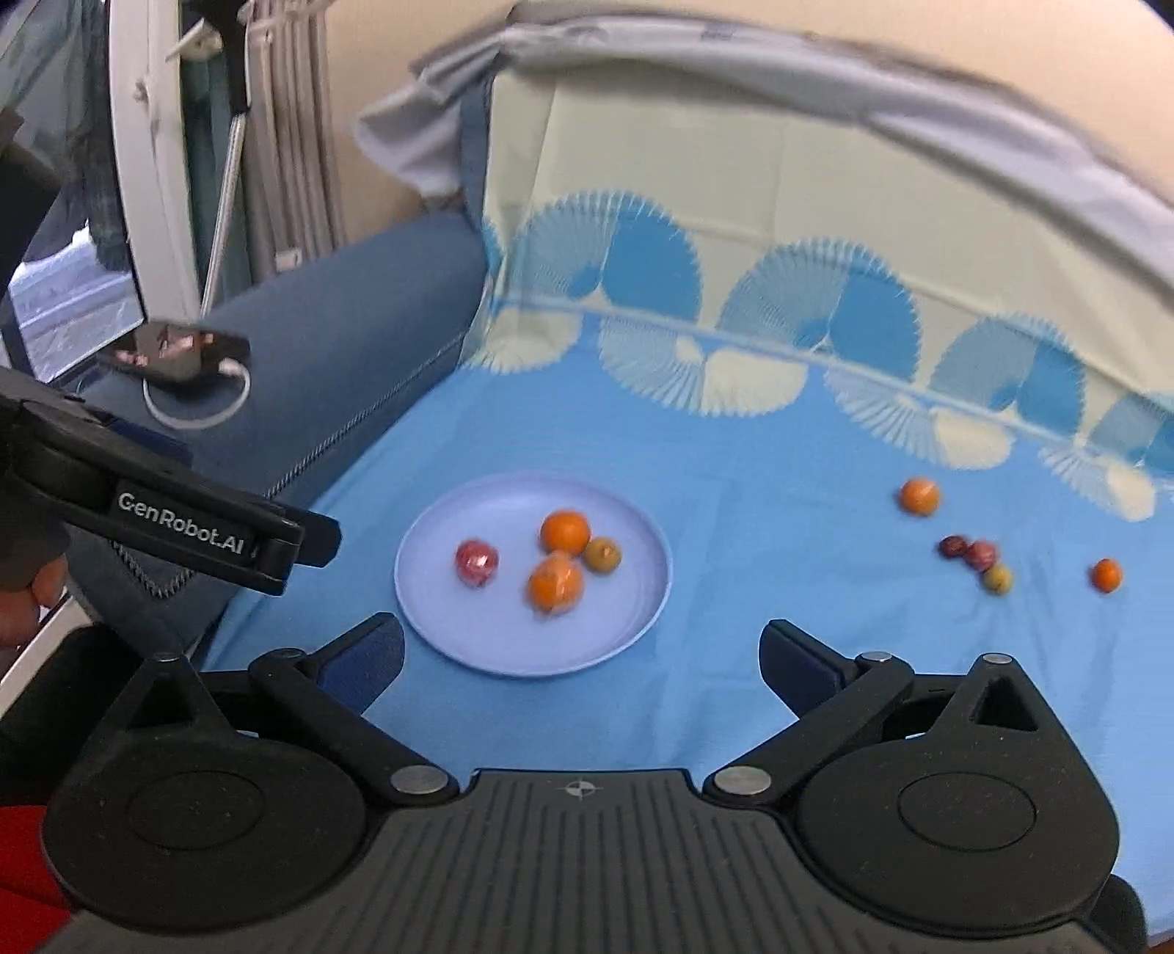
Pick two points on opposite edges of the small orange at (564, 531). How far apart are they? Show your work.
Real size ~ 3.9 cm
Opposite edges: (540, 527), (590, 537)
Apparent size = sqrt((590 - 540)**2 + (537 - 527)**2) = 51 px
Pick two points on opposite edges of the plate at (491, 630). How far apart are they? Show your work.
Real size ~ 19.9 cm
Opposite edges: (394, 574), (671, 574)
Apparent size = 671 - 394 = 277 px
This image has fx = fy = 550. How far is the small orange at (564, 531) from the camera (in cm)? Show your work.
Distance = focal length * real size / apparent size = 550 * 3.9 / 51 = 42.1 cm
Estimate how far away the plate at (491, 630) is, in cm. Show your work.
Distance = focal length * real size / apparent size = 550 * 19.9 / 277 = 39.5 cm
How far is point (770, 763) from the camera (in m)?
0.06
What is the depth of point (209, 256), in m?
0.77
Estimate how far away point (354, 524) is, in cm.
44.1
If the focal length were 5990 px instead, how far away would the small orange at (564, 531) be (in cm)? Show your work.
Distance = focal length * real size / apparent size = 5990 * 3.9 / 51 = 458.1 cm
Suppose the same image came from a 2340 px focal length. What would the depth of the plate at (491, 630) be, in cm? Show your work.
Distance = focal length * real size / apparent size = 2340 * 19.9 / 277 = 168.1 cm
